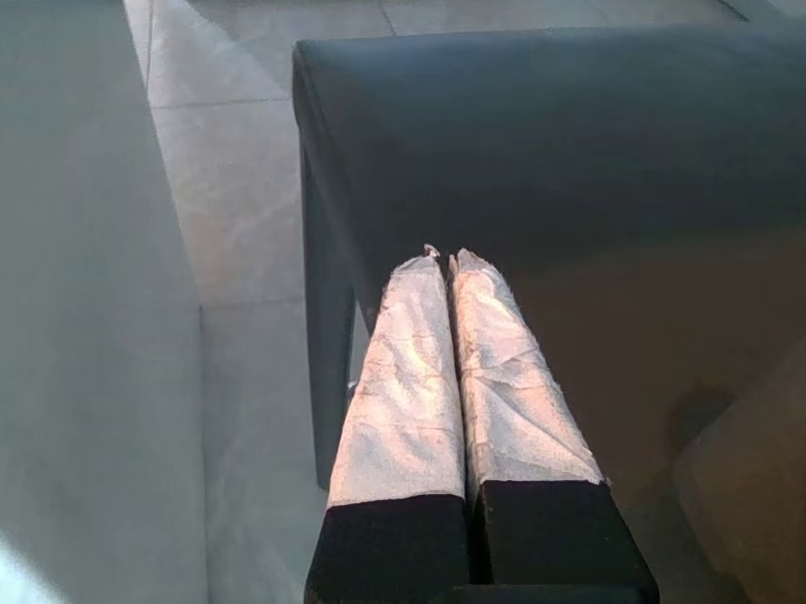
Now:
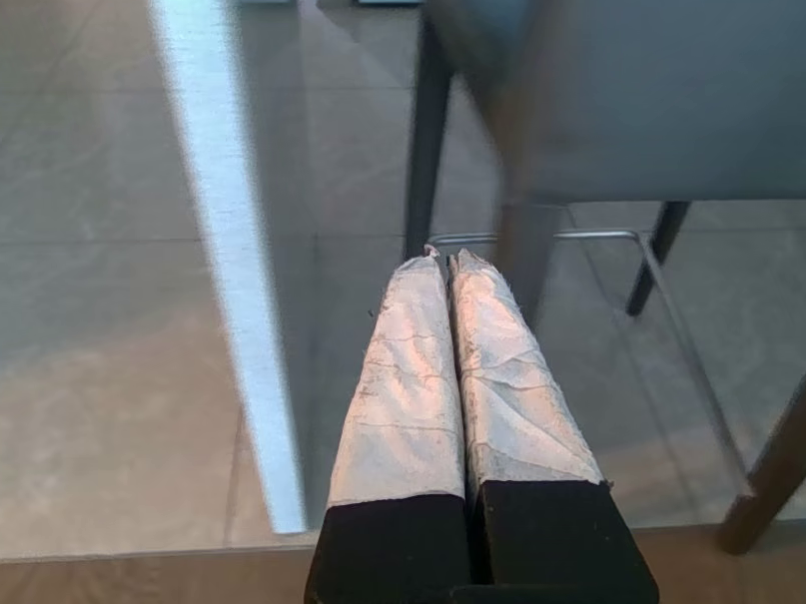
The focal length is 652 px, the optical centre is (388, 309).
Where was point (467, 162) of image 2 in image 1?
hidden
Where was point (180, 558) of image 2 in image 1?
out of view
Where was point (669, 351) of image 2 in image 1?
hidden
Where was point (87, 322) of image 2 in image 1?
out of view
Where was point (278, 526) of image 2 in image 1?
out of view
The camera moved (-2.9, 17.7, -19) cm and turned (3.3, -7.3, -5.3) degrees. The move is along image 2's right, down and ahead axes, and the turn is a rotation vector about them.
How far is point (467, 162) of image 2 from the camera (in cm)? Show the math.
In image 1: hidden, so can't triangulate
Depth ~ 143.9 cm
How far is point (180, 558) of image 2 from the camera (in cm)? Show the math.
In image 1: out of view, so can't triangulate
Depth ~ 79.6 cm
